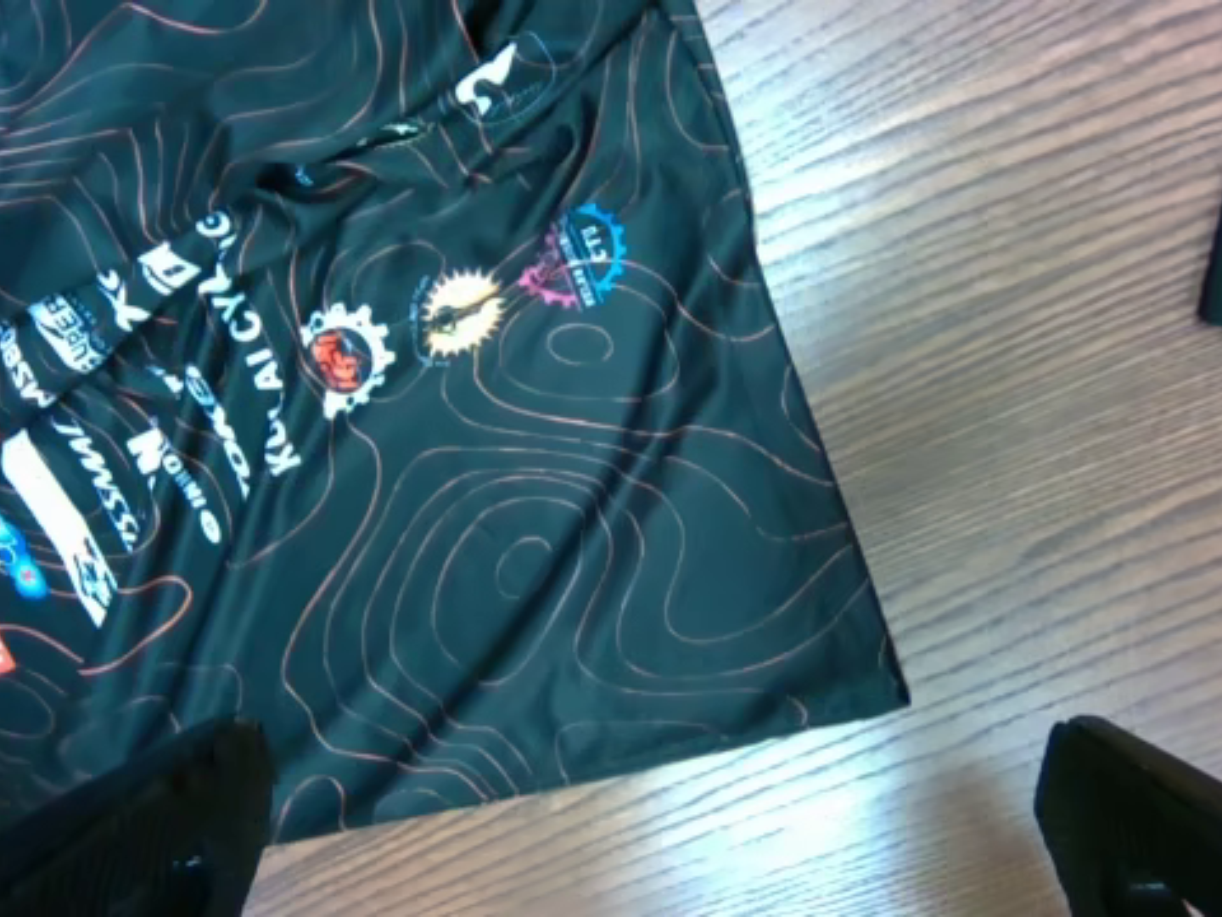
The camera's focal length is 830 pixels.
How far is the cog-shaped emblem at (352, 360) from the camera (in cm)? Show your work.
Physical size: about 4.1 cm
Endpoints: (335, 304), (365, 401)
Size in pixels = sqrt((365 - 335)^2 + (401 - 304)^2) = 102 px
Distance from the camera = focal length * physical size / size in pixels = 830 * 4.1 / 102 = 33.4 cm
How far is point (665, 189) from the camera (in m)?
0.30
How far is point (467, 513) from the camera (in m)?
0.34
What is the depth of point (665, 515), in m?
0.33
